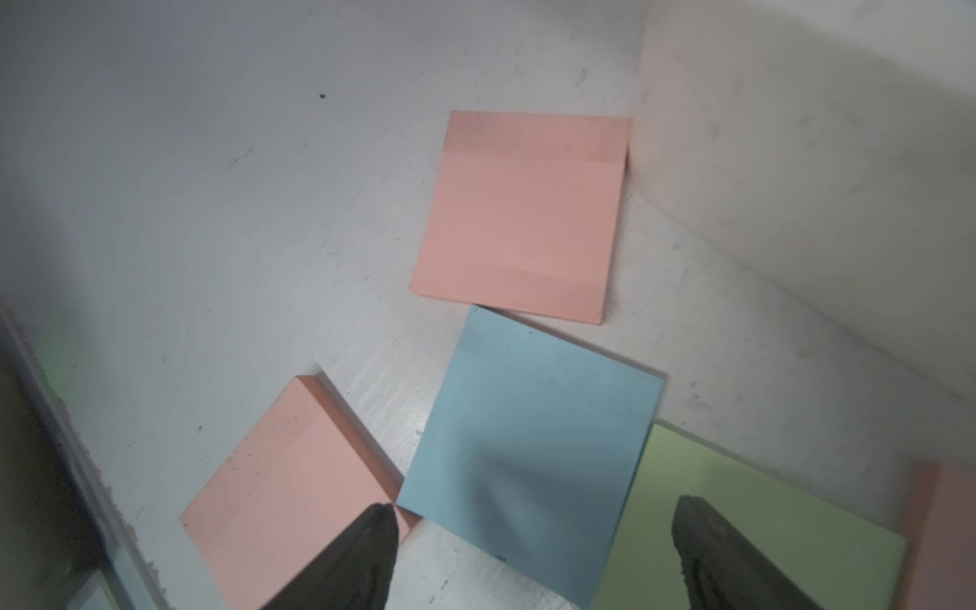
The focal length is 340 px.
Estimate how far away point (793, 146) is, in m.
0.074
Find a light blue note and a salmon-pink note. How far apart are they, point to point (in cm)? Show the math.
Light blue note: at (523, 466), depth: about 12.6 cm
Salmon-pink note: at (516, 248), depth: about 13.8 cm
Offset across the image: about 7.7 cm
Depth offset = 13.8 - 12.6 = 1.2 cm
Total distance = sqrt(offset across the image^2 + depth offset^2) = sqrt(7.7^2 + 1.2^2) = 7.8 cm
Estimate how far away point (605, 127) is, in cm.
13.8
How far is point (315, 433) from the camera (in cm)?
14.0
